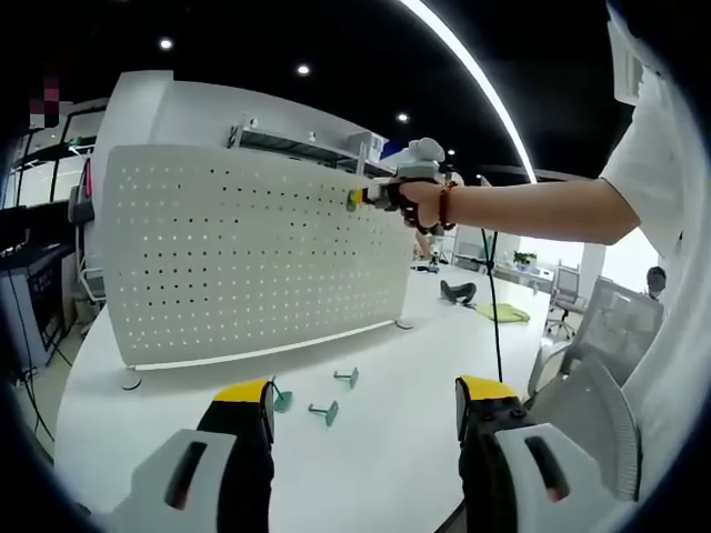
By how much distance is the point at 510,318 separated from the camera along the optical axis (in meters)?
0.794

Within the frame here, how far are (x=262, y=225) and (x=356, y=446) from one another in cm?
36.7

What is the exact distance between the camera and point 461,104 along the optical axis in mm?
2502

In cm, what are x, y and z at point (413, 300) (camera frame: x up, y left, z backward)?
(-11.4, -21.4, -92.8)

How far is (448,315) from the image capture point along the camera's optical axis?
789 millimetres

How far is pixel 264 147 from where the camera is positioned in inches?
90.01

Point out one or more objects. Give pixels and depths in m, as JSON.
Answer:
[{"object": "white table", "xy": [378, 444], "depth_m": 0.254}, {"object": "white perforated mounting plate", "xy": [244, 250], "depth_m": 0.357}]

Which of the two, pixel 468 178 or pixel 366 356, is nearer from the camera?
pixel 366 356

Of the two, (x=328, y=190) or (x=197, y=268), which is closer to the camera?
(x=197, y=268)

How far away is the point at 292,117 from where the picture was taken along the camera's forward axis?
2.508m

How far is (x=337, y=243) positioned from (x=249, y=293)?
20.2 cm

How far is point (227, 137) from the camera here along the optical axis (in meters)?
2.045

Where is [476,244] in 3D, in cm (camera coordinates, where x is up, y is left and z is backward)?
(56.9, -241.2, -448.3)

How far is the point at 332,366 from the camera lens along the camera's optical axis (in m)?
0.428

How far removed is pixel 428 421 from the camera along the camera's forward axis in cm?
30.2

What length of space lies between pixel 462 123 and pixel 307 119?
2.481 meters

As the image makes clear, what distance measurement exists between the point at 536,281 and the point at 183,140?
4794 millimetres
